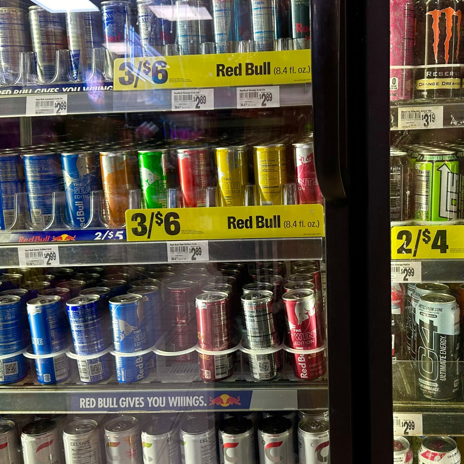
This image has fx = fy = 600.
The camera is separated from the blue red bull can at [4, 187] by 100 cm.
